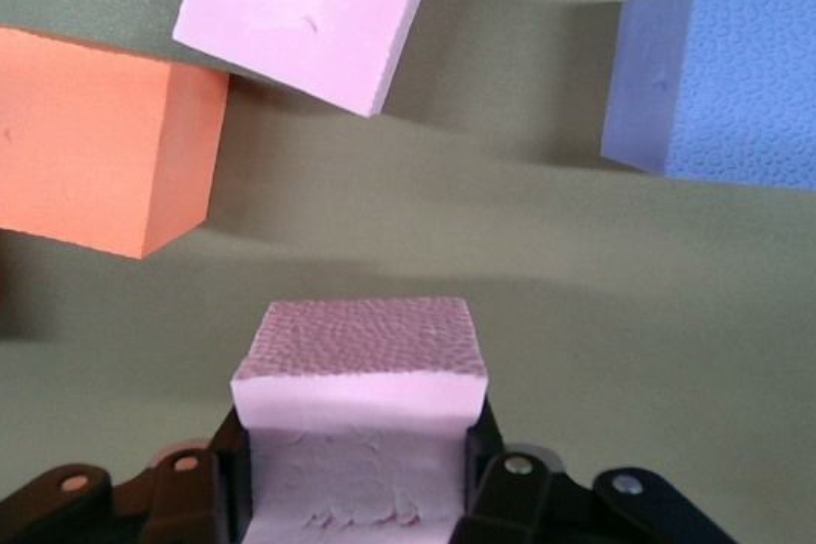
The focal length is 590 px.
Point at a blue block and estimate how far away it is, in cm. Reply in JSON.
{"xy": [749, 72], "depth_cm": 17.2}
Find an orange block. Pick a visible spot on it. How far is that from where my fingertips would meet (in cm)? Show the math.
Where the fingertips would meet: pixel (364, 434), depth ≈ 16.4 cm
Orange block: pixel (90, 148), depth ≈ 17.9 cm
Forward = object depth - fingertip depth = 17.9 - 16.4 = 1.5 cm
Right of the fingertips ≈ -8.4 cm
Down from the fingertips ≈ -8.2 cm
Straight-line distance = √(forward² + right² + down²) = √(1.5² + (-8.4)² + (-8.2)²) = 11.8 cm
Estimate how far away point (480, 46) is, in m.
0.229
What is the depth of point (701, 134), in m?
0.176
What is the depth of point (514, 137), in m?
0.235
